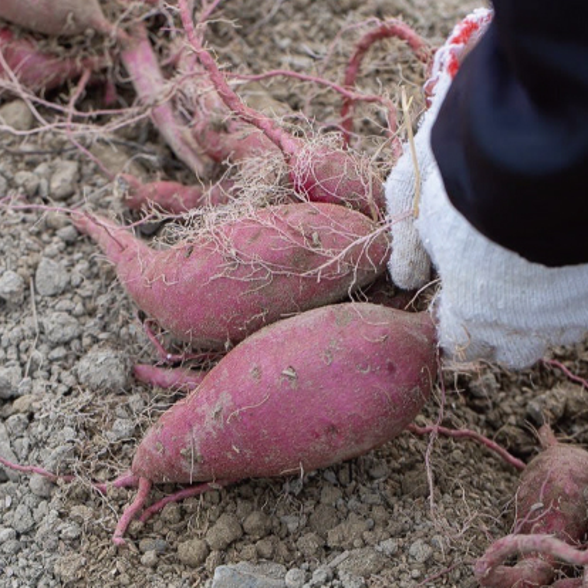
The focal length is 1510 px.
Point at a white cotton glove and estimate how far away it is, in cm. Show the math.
Position in the image: (485, 269)
Opposite edges: (416, 135), (547, 345)
Span in pixels = sqrt((547 - 416)^2 + (345 - 135)^2) = 248 px
Actual span: about 10.4 cm
Distance from the camera = focal length * actual span / span in pixels = 1510 * 10.4 / 248 = 63.3 cm
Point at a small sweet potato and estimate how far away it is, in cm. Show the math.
Position in the image: (245, 269)
Opposite edges: (120, 280), (387, 252)
Span in pixels = sqrt((387 - 120)^2 + (280 - 252)^2) = 268 px
Actual span: about 12.5 cm
Distance from the camera = focal length * actual span / span in pixels = 1510 * 12.5 / 268 = 70.4 cm
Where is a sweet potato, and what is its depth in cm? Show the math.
Position in the image: (286, 388)
Opposite edges: (115, 482), (433, 337)
Span in pixels = sqrt((433 - 115)^2 + (482 - 337)^2) = 349 px
Actual span: about 15.5 cm
Distance from the camera = focal length * actual span / span in pixels = 1510 * 15.5 / 349 = 67.1 cm
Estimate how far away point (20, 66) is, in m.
0.860
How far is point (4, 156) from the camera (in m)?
0.842
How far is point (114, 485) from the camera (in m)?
0.704
